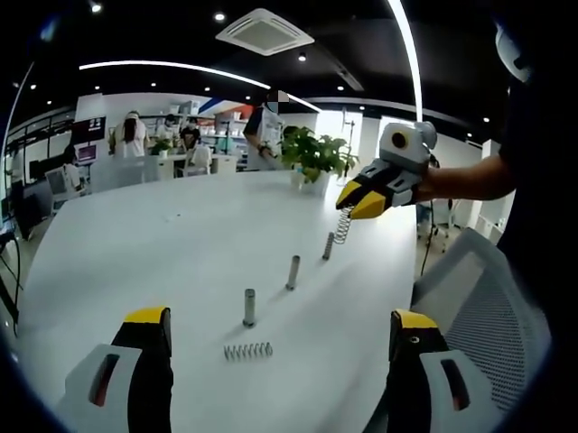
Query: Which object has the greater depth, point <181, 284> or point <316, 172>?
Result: Point <316, 172>.
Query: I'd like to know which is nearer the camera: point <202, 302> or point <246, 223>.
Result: Point <202, 302>.
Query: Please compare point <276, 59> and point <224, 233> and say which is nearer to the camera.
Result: Point <224, 233>.
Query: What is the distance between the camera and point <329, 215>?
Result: 664 mm.
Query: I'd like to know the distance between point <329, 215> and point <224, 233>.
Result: 379 mm.
